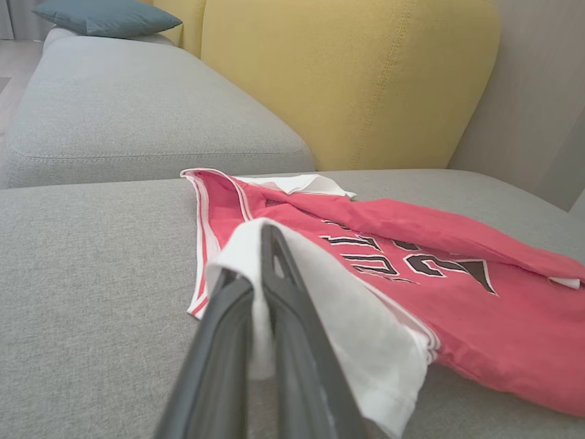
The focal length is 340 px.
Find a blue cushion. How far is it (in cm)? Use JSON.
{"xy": [106, 15], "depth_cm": 135.6}
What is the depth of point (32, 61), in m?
2.241
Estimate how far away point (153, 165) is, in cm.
53.2
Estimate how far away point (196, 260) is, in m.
0.264
